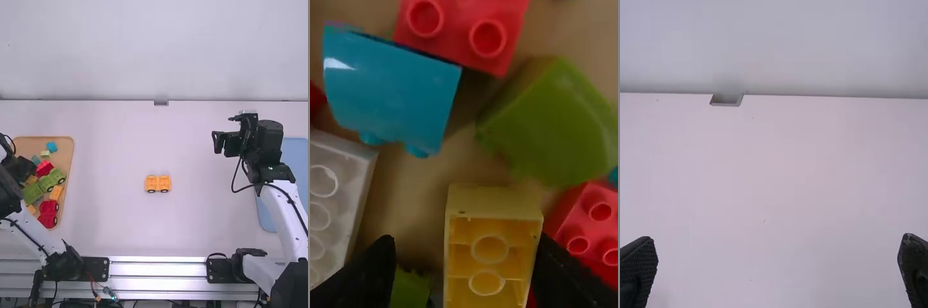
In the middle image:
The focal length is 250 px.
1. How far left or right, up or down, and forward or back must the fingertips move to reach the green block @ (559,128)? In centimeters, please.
Head 2.5 cm to the right, 5.1 cm up and 0.9 cm back.
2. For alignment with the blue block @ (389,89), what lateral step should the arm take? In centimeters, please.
My estimate is 1.8 cm to the left.
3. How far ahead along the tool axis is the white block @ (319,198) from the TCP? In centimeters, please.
Around 0.8 cm forward.
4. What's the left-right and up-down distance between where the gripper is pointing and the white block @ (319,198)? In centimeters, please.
I'd say 5.5 cm to the left and 1.7 cm up.
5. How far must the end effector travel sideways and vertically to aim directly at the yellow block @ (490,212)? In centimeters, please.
Jog 0.9 cm to the right and 2.0 cm up.
